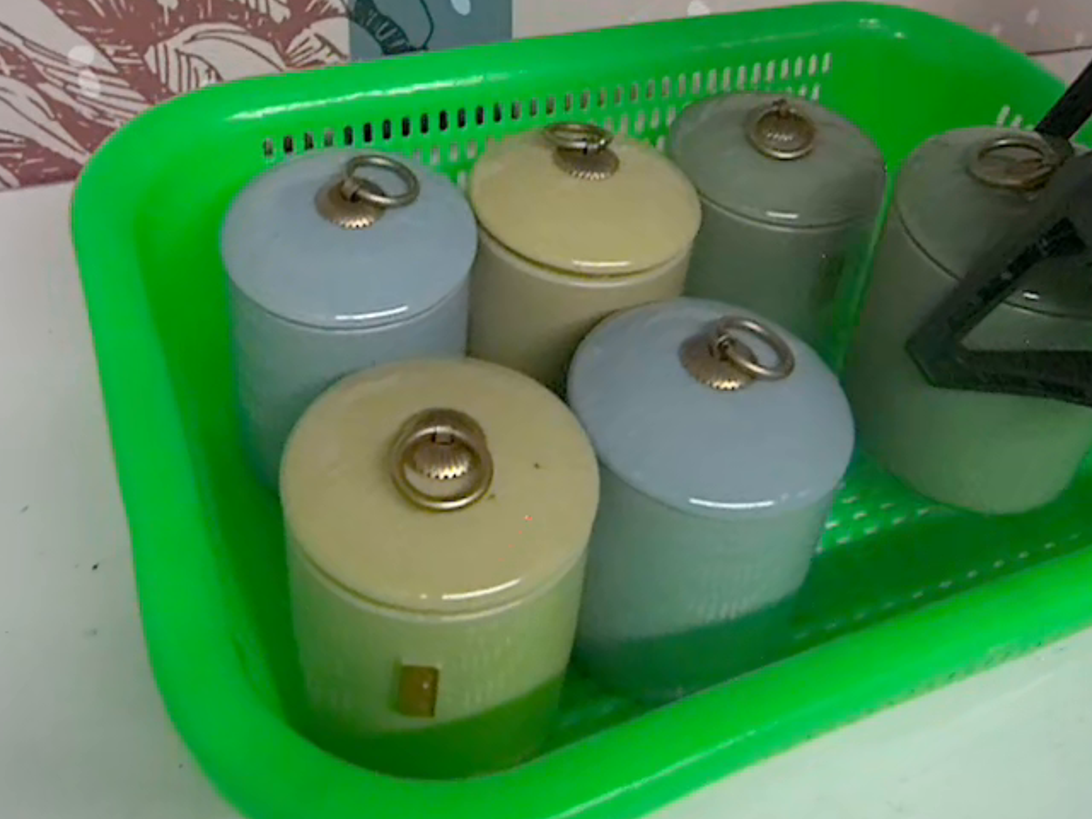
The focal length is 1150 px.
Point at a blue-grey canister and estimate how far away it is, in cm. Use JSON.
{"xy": [347, 239], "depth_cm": 34.5}
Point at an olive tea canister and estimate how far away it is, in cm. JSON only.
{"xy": [437, 459], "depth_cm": 27.7}
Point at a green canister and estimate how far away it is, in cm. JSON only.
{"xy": [983, 453], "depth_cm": 35.6}
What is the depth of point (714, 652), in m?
0.323
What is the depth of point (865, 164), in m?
0.413
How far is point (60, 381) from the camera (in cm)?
42.5
